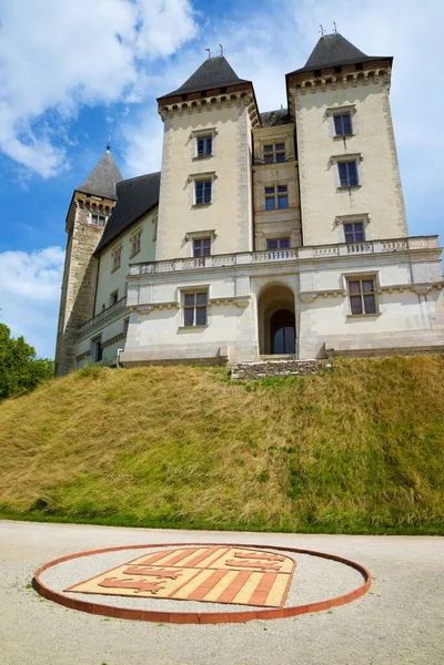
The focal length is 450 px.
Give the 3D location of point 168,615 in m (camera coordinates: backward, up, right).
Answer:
(-4.53, -2.86, -0.54)

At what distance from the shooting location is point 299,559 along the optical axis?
7426 millimetres

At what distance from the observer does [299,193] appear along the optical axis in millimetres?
31203

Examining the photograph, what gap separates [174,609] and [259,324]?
76.2 feet

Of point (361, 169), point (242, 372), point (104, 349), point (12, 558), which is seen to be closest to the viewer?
point (12, 558)

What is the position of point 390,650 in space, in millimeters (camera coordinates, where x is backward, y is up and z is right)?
(-3926, -2776, 1468)

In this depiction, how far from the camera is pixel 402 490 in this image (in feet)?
40.5

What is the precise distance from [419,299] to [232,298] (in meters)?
9.86

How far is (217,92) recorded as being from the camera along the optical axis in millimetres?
32375

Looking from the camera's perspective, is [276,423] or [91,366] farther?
[91,366]

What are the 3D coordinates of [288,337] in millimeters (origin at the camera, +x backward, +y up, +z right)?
(-30172, -335, 4431)

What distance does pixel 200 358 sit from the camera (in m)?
24.9

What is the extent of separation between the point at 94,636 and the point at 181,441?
12049 millimetres

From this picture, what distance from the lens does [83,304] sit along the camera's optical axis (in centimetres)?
4216

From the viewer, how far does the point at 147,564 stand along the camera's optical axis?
6.77 metres

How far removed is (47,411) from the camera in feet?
68.3

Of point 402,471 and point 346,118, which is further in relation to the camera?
point 346,118

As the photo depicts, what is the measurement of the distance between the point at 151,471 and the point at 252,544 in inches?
265

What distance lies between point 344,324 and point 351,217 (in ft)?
25.8

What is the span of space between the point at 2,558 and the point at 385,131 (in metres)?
30.9

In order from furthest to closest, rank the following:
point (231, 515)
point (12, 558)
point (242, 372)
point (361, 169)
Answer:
point (361, 169) > point (242, 372) > point (231, 515) > point (12, 558)

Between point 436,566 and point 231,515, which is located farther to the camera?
point 231,515

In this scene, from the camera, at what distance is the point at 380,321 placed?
23.5 meters
